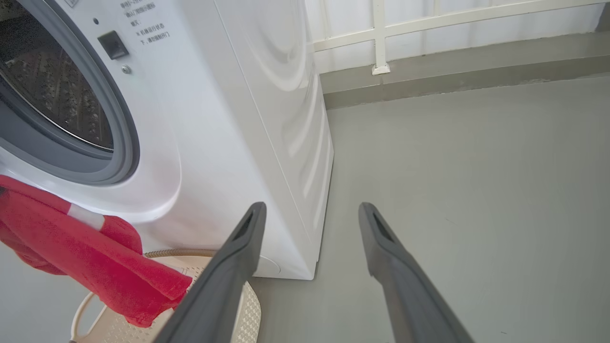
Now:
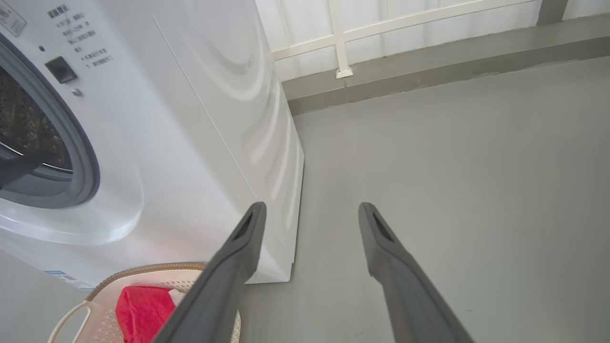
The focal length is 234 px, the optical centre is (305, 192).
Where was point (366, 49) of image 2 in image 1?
[405, 46]
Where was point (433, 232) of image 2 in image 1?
[469, 245]
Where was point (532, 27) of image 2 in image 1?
[589, 33]
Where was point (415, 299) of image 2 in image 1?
on the gripper
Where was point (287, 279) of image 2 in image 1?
[311, 277]
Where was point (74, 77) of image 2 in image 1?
[126, 53]
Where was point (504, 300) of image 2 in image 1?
[544, 326]
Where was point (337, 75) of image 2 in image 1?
[373, 71]
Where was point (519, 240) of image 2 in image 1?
[565, 263]
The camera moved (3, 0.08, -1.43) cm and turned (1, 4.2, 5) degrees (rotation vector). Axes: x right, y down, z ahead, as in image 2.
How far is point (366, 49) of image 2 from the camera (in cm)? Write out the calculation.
Match in image 1: (405, 46)
Lens distortion: small
Without the rotation = (405, 46) rotated by (-1, -4.2, -5) degrees = (372, 48)
Shift in x = 372 - 366 = 6 px, too small to triangulate
Depth ≈ 112.4 cm
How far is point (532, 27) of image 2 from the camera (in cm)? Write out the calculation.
Match in image 1: (589, 33)
Lens distortion: too large to triangulate
Depth ≈ 97.2 cm
